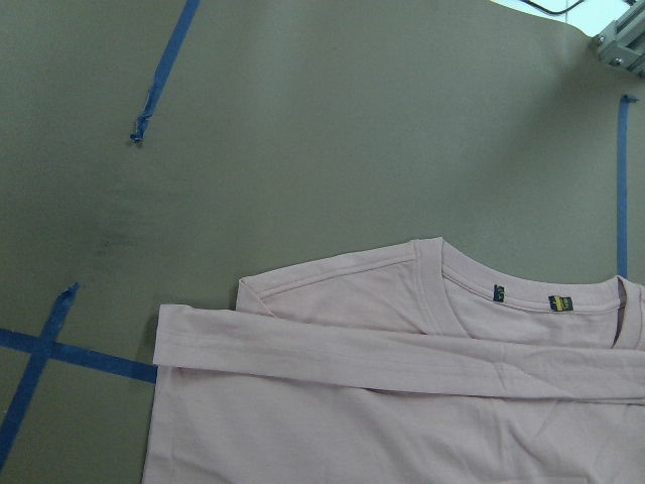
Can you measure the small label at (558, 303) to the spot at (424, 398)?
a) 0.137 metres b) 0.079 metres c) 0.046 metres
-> a
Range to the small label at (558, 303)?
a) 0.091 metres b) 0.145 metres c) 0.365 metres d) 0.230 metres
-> c
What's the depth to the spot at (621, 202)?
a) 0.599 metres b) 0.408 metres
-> b
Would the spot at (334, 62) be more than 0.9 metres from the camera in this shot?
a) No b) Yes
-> a
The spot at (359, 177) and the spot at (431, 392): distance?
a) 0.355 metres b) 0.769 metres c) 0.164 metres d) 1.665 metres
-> c
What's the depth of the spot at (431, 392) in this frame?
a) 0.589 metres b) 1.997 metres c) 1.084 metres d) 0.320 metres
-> d
